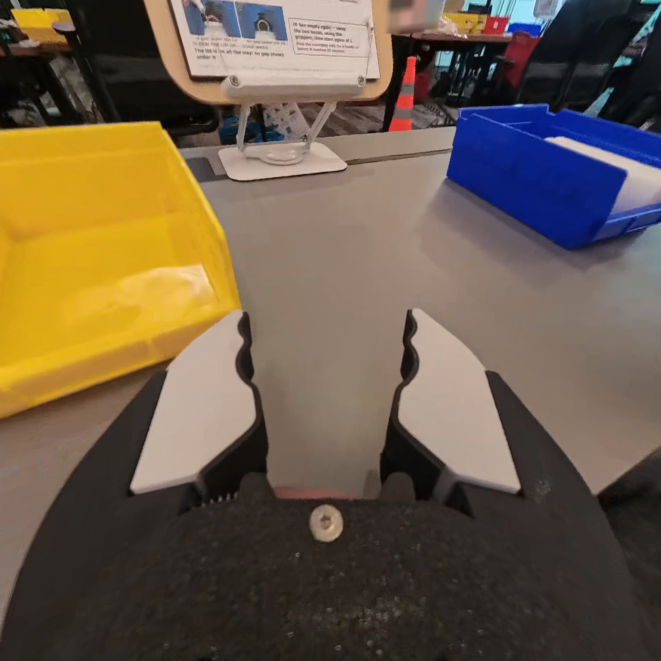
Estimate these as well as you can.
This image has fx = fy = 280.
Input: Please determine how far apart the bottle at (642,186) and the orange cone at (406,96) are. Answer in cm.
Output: roughly 181.2 centimetres
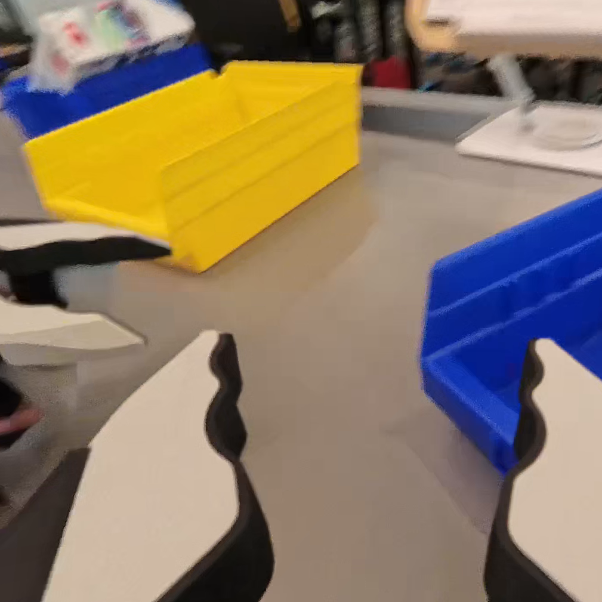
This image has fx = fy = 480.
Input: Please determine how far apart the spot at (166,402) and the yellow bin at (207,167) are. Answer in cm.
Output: roughly 38.0 centimetres
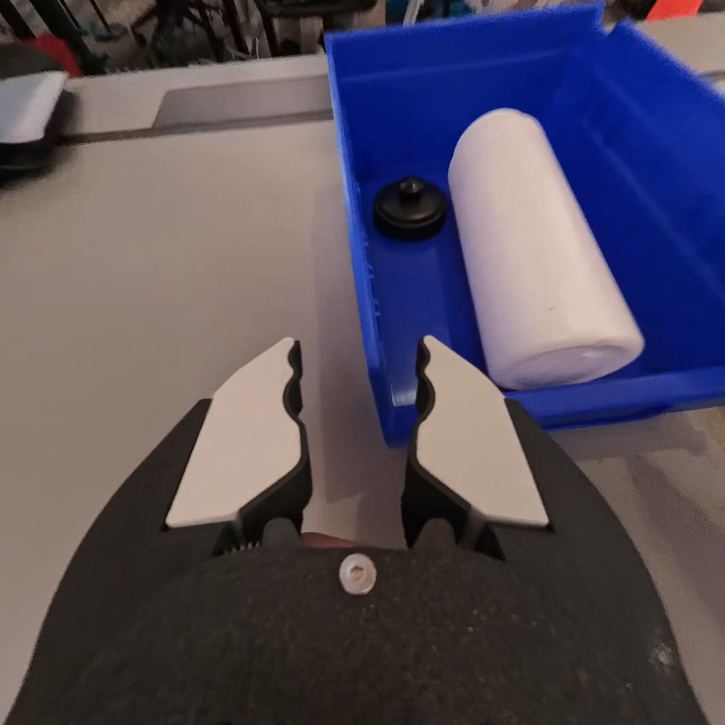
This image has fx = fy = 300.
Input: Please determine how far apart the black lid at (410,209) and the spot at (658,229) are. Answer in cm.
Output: roughly 16.8 centimetres
